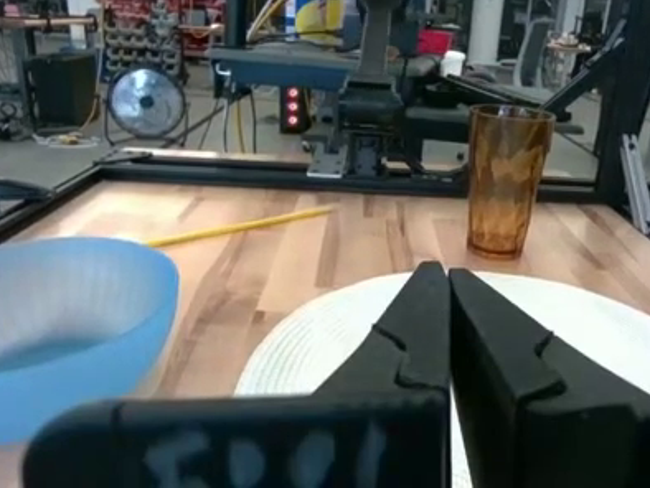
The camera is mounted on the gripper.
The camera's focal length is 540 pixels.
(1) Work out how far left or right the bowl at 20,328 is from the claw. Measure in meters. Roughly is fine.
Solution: 0.25 meters to the left
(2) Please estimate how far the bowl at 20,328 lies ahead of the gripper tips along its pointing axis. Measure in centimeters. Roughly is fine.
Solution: 18 centimeters
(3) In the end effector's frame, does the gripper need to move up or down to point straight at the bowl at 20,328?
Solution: down
